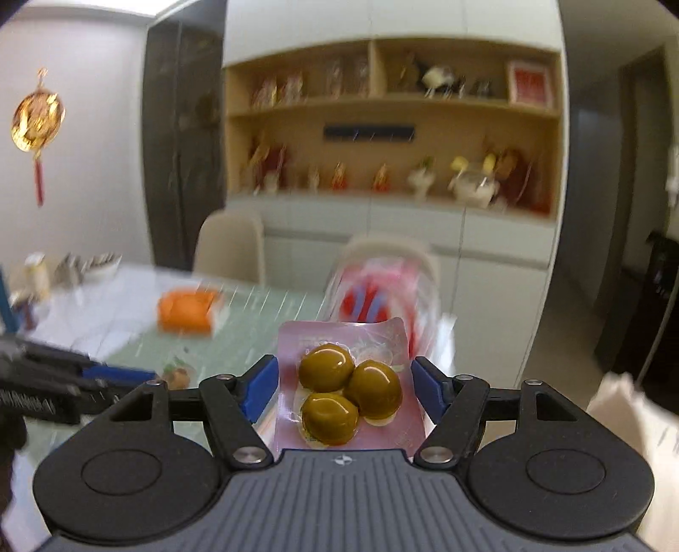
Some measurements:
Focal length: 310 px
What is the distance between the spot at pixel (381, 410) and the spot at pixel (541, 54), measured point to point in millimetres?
1535 mm.
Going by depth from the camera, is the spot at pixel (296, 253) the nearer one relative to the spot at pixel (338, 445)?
No.
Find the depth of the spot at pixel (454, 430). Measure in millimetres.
64 mm.
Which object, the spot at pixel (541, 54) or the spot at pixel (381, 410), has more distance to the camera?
The spot at pixel (541, 54).
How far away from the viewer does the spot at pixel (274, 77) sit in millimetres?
1519 mm.
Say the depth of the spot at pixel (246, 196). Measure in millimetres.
1599 mm.
